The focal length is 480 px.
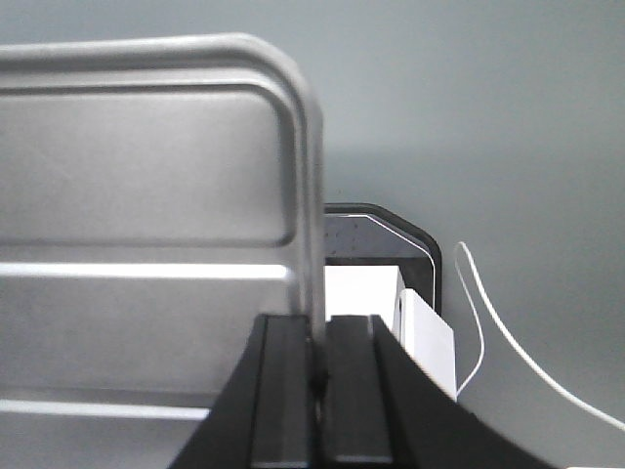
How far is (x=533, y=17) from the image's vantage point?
928 millimetres

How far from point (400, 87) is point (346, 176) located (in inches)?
8.27

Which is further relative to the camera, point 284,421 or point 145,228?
point 145,228

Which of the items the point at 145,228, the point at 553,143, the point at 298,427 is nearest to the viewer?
the point at 298,427

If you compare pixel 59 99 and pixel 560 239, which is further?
pixel 560 239

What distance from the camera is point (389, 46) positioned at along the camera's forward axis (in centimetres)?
96.3

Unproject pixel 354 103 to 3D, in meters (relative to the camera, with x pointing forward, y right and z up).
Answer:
(0.995, 0.089, 0.239)

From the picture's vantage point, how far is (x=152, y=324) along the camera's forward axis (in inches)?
4.74

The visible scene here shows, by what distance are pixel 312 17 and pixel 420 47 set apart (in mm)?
233

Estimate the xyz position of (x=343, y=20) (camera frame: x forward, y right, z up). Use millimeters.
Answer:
(990, 64, 406)

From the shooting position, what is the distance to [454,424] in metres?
0.08

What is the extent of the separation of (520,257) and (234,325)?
965 millimetres

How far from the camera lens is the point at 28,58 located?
0.12 metres

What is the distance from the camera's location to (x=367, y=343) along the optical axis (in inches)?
4.20

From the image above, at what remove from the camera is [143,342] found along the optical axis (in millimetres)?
124

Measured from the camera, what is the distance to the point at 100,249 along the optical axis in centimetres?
11.3

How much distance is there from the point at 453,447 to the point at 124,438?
0.377 feet

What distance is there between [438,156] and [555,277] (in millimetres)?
336

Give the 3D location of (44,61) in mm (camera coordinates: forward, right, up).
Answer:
(120, -66, 39)

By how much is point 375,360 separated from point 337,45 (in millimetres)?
968

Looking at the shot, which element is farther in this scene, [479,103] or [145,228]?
[479,103]

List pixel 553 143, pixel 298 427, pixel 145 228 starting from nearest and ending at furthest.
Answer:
pixel 298 427 → pixel 145 228 → pixel 553 143

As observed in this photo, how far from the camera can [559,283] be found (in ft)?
3.21
